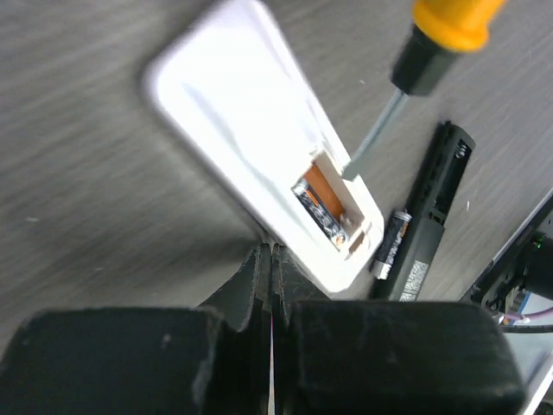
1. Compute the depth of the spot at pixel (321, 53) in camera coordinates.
~146 millimeters
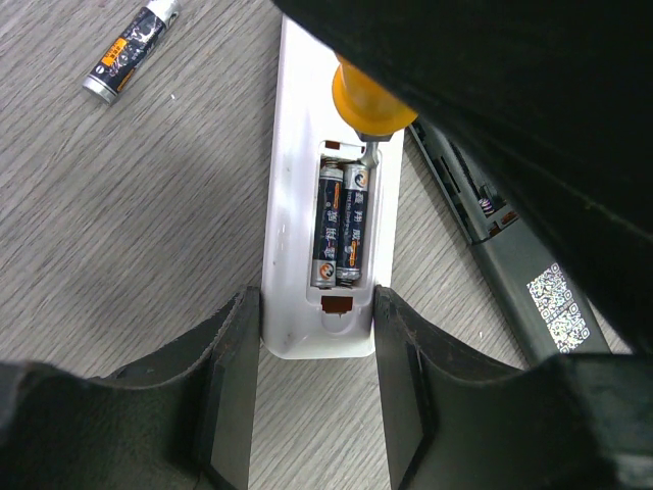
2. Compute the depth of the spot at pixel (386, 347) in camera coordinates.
~120 millimeters
